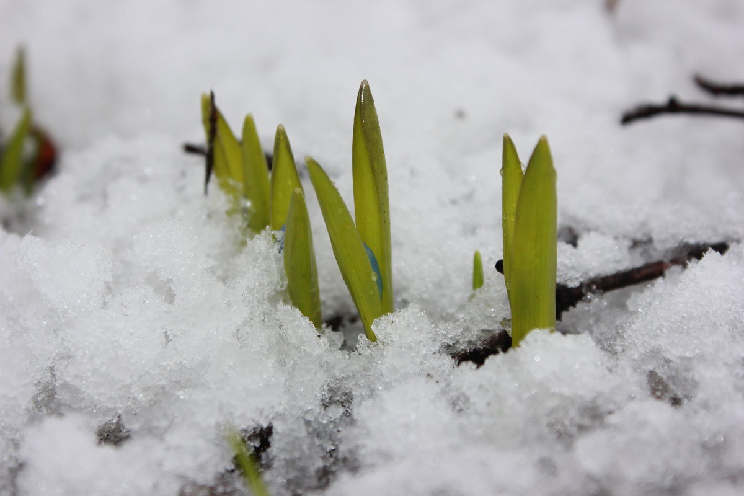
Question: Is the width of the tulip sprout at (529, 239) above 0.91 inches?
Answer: no

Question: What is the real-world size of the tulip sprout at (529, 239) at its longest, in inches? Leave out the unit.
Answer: 1.8

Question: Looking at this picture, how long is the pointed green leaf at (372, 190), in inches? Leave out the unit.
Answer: 2.2

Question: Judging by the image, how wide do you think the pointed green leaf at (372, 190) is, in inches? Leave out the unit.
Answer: 0.3

